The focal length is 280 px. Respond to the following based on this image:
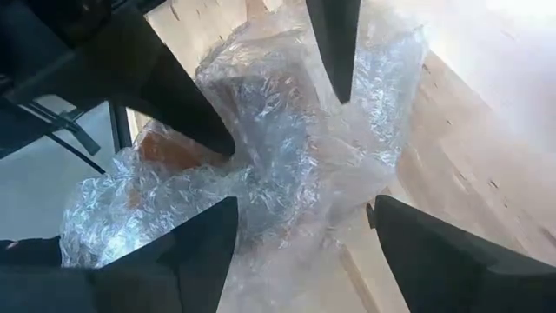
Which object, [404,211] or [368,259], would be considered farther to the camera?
[368,259]

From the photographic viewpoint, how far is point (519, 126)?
17.7 centimetres

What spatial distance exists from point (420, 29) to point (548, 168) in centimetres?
13.2

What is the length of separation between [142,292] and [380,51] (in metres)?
0.21

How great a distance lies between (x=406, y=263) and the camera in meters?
0.09

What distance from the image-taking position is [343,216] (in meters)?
0.19

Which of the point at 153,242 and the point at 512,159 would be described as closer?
the point at 153,242

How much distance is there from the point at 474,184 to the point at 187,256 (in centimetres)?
18.1

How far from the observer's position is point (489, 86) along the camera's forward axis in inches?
7.54

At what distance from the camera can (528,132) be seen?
0.572 ft

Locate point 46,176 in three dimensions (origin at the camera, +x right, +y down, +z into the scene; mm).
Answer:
(-1081, 86, 1315)

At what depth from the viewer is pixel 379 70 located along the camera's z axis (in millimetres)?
199

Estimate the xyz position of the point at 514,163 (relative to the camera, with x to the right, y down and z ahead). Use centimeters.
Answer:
(14.6, 0.4, 17.0)

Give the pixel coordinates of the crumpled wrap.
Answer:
(261, 148)

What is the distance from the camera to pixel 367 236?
18.1cm

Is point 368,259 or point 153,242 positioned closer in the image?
point 153,242

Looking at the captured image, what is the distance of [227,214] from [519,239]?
169mm

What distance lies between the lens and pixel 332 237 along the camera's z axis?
7.35 inches
